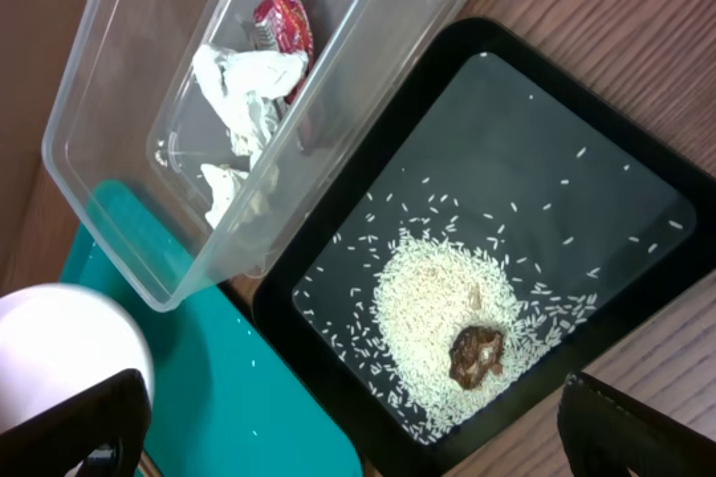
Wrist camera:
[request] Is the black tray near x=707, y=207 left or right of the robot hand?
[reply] Looks like right.
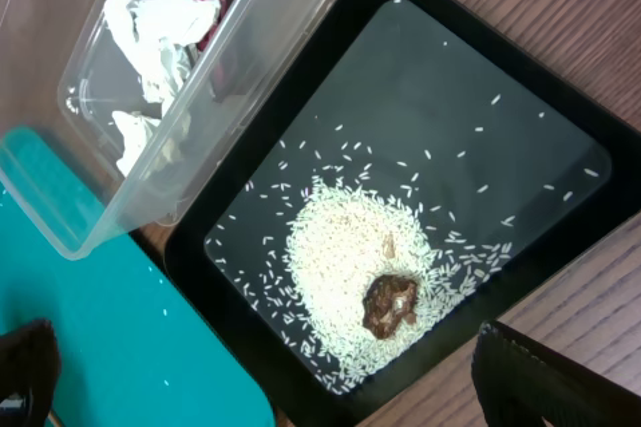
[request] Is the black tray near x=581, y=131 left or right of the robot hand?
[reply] Looks like right.
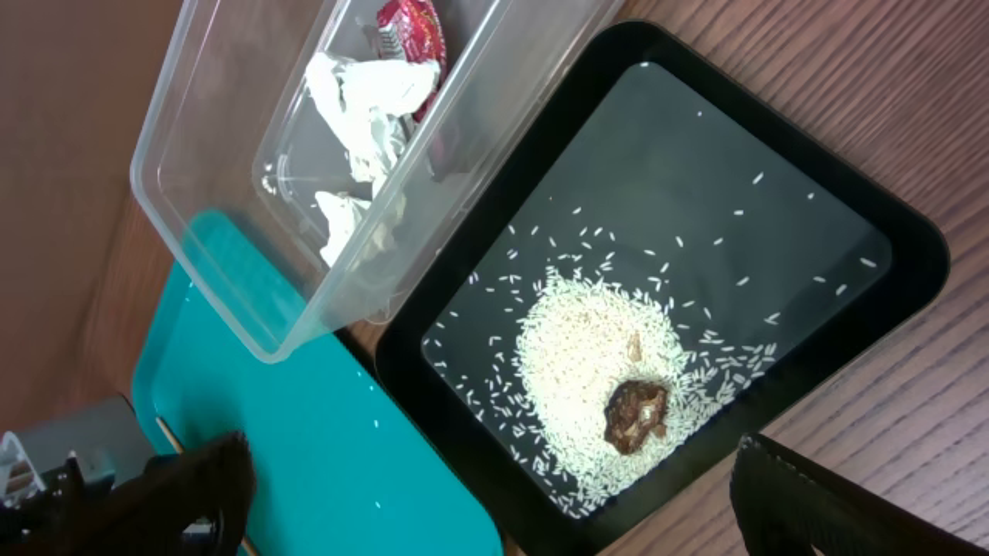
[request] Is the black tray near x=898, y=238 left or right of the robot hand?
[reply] Looks like right.
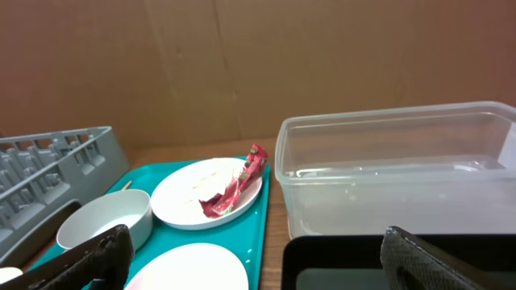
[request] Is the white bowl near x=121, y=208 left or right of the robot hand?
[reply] Looks like left.
